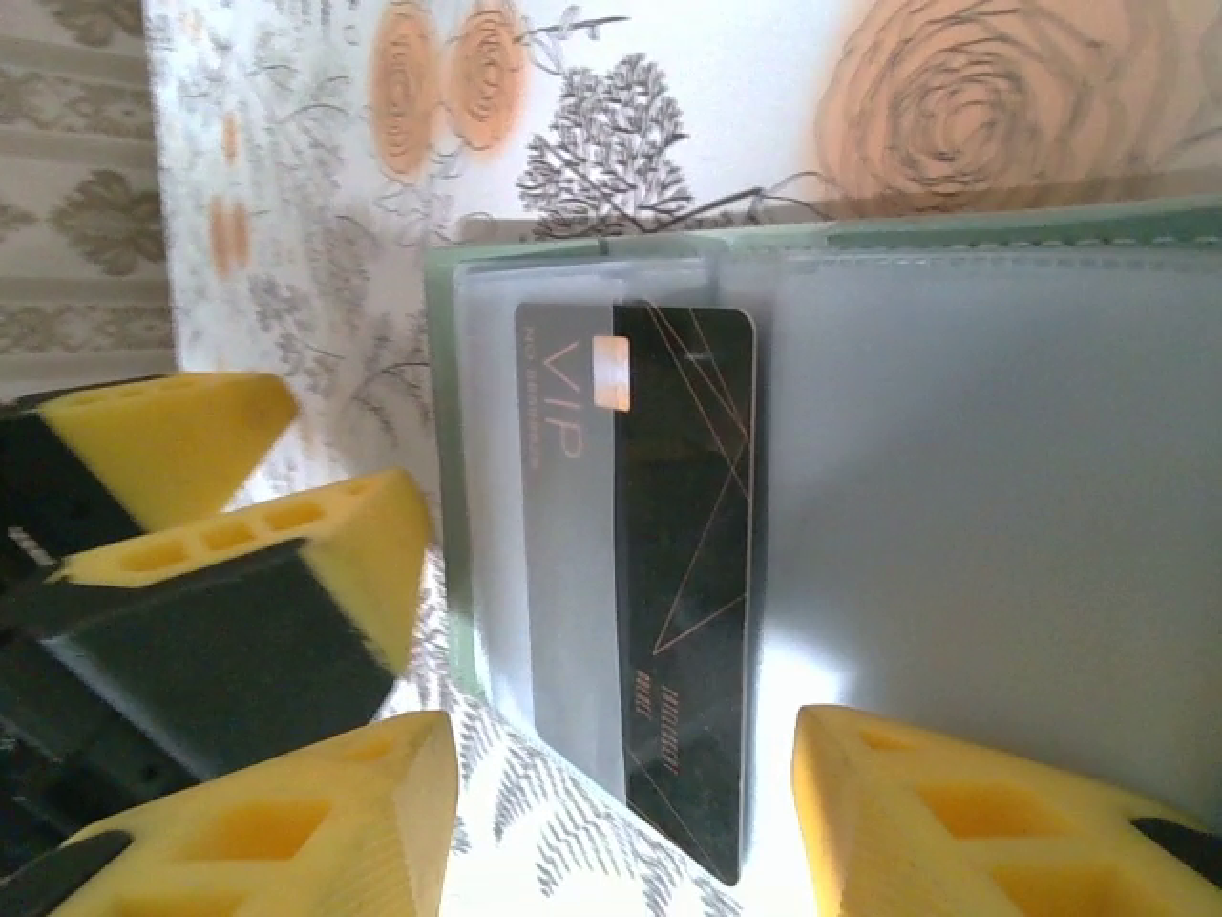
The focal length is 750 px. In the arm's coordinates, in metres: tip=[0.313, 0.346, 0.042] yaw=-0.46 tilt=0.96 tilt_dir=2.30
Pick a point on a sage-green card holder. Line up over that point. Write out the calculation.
Sage-green card holder: pixel (993, 478)
Where the gripper would land: (752, 691)
Gap right in the picture ≈ 0.033 m
Gap up in the picture ≈ 0.034 m
Picture right, in the arm's axes = (cos(yaw), sin(yaw)) = (cos(-0.46), sin(-0.46)) = (0.896, -0.444)
Picture up, in the arm's axes = (-sin(yaw), cos(yaw)) = (0.444, 0.896)
Move = gap right × picture right + gap up × picture up = 0.033 × (0.896, -0.444) + 0.034 × (0.444, 0.896) = (0.045, 0.016) m
Target = tip + move = (0.313, 0.346) + (0.045, 0.016) = (0.358, 0.362) m
Distance to move = √(0.045² + 0.016²) = 0.048 m
Lined up before moving (within 0.02 m)? 0.048 ≥ 0.02, so no
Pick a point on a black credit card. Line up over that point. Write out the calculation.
Black credit card: pixel (688, 574)
Where the gripper would land: (752, 691)
Gap right in the picture ≈ -0.012 m
Gap up in the picture ≈ 0.014 m
Picture right, in the arm's axes = (cos(yaw), sin(yaw)) = (cos(-0.46), sin(-0.46)) = (0.896, -0.444)
Picture up, in the arm's axes = (-sin(yaw), cos(yaw)) = (0.444, 0.896)
Move = gap right × picture right + gap up × picture up = -0.012 × (0.896, -0.444) + 0.014 × (0.444, 0.896) = (-0.005, 0.018) m
Target = tip + move = (0.313, 0.346) + (-0.005, 0.018) = (0.308, 0.364) m
Distance to move = √((-0.005)² + 0.018²) = 0.019 m
Lined up before moving (within 0.02 m)? 0.019 < 0.02, so yes
